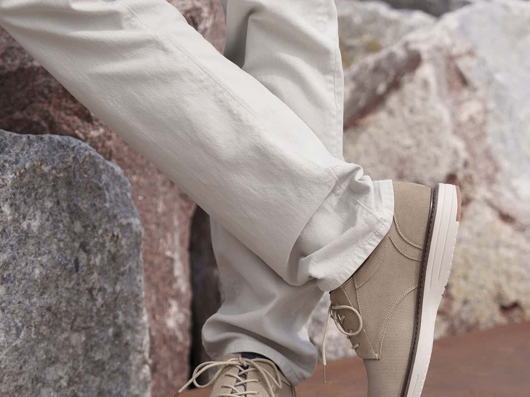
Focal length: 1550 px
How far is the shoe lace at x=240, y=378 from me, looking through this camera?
approximately 1.55m
